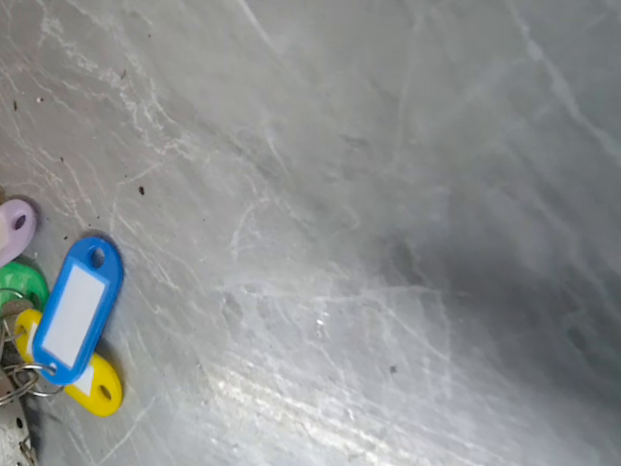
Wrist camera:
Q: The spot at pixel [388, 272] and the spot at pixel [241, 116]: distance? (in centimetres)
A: 5.5 cm
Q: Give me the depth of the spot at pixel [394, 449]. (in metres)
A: 0.143 m
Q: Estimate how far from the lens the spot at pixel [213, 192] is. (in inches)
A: 6.0 in
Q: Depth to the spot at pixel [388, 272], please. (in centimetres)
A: 13.7 cm
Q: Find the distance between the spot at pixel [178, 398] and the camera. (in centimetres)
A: 16.8 cm
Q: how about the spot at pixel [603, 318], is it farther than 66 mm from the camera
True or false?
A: true
